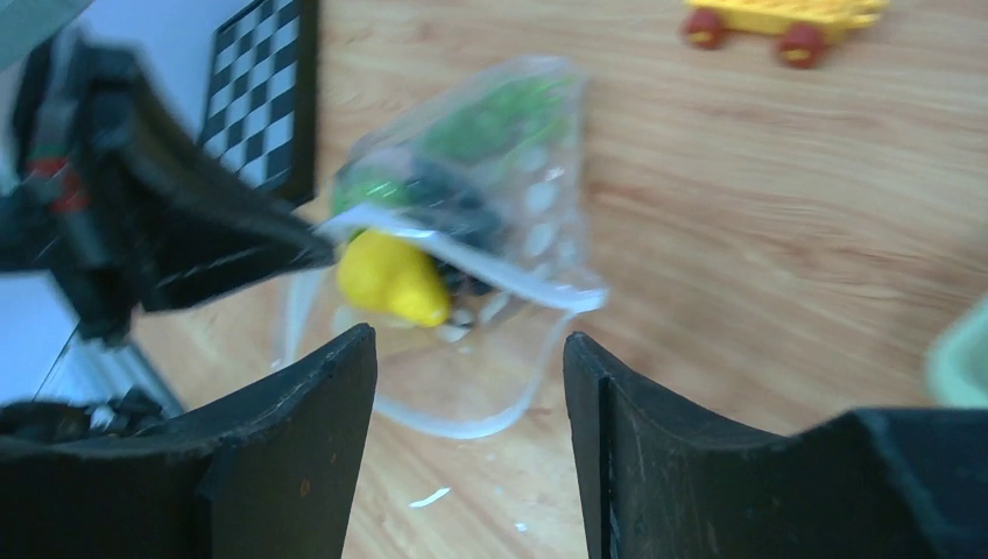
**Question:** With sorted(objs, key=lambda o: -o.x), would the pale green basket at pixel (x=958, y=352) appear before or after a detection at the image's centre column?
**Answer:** before

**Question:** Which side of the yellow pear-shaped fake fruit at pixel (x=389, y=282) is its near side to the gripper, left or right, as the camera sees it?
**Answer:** right

